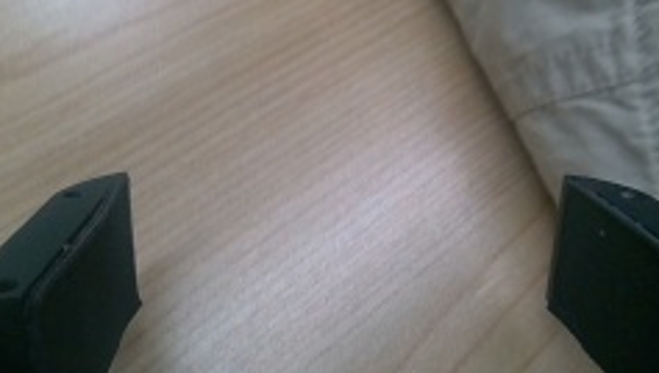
Input: Estimate the distance that separates the spot at (362, 4) and the spot at (588, 62). (in millimeters) Roughly is fine.
Output: Approximately 61 millimetres.
Input: Hey, which is nearer the camera, the spot at (501, 187) or the spot at (588, 62)?
Output: The spot at (588, 62).
Input: Depth of the spot at (232, 310) from the viewer (millimeters)? Roughly is fine.
Output: Approximately 108 millimetres.
Input: Looking at this photo, what's the depth of the spot at (362, 4) (millimeters)? Roughly is fine.
Output: Approximately 147 millimetres.
